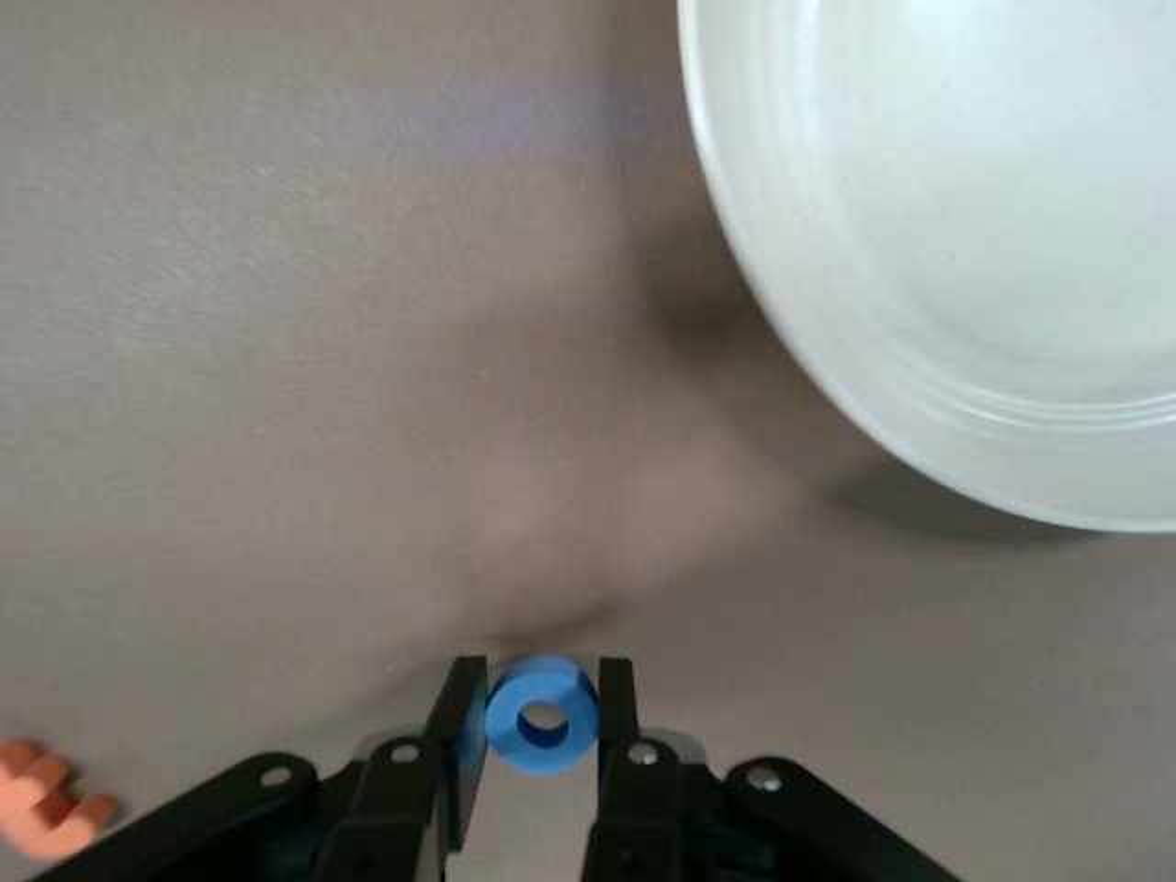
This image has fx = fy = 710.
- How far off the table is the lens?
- around 6.0 inches
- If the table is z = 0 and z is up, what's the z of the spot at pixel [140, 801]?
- around 0.0 inches
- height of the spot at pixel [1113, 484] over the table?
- around 0.7 inches
